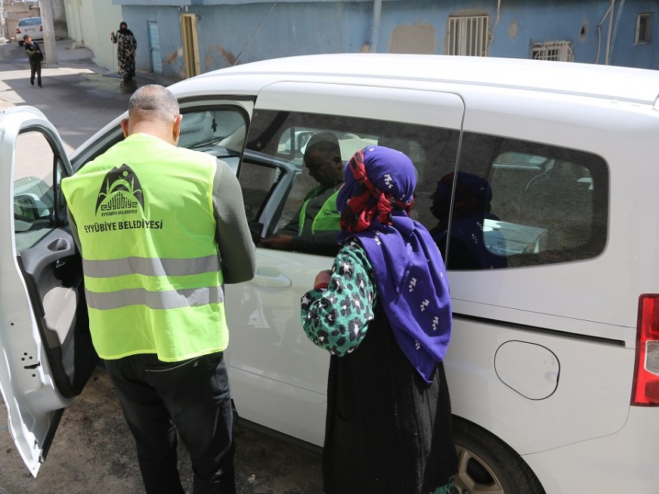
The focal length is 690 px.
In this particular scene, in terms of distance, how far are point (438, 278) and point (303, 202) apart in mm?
823

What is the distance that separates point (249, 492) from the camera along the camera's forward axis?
3311 mm

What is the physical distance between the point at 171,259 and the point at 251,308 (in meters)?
0.71

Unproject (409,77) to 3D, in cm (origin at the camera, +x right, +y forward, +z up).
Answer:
(31, 269, 66)

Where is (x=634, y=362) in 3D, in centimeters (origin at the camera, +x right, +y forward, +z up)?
(96, 218, -37)

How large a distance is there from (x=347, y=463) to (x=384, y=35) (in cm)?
975

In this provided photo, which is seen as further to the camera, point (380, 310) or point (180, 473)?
point (180, 473)

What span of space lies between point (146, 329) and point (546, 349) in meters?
1.34

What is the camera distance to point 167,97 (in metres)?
2.54

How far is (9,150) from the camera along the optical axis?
2.75m

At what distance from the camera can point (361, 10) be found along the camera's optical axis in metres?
10.8

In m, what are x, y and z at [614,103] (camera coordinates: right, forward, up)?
(0.93, 2.24, 0.47)

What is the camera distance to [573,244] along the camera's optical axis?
2264 millimetres

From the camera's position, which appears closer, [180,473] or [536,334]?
[536,334]

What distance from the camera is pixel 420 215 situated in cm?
255

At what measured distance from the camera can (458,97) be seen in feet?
8.08

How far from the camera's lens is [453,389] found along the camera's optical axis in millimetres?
2526

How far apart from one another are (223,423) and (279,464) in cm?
107

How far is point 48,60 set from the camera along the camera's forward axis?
26097mm

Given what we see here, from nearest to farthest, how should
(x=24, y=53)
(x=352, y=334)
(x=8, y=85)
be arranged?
(x=352, y=334) → (x=8, y=85) → (x=24, y=53)

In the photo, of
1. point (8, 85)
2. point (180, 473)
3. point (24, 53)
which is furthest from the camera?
point (24, 53)

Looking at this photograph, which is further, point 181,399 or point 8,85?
point 8,85

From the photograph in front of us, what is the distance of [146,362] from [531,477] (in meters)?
1.44
